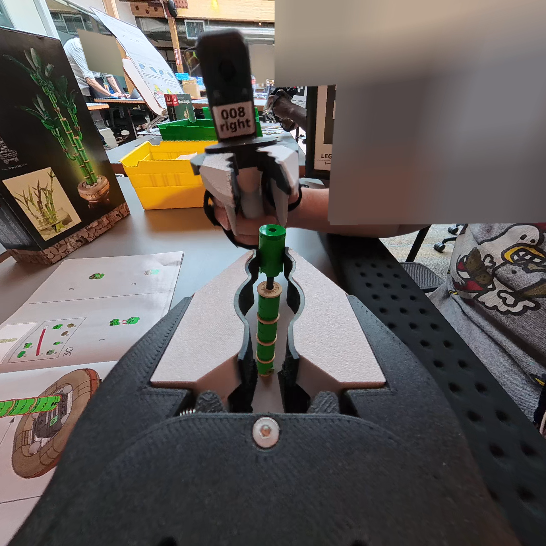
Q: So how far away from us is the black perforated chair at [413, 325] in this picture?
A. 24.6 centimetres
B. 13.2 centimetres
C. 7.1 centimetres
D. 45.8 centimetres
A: A
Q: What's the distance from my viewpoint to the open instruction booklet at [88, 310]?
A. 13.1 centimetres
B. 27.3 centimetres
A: B
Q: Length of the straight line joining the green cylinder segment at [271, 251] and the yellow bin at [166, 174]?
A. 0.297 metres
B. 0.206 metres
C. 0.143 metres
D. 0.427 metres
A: D
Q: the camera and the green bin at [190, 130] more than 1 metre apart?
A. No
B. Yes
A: A
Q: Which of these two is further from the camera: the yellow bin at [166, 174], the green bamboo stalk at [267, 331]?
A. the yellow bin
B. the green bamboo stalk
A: A
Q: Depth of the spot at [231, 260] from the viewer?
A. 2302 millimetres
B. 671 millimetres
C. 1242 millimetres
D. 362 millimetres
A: D
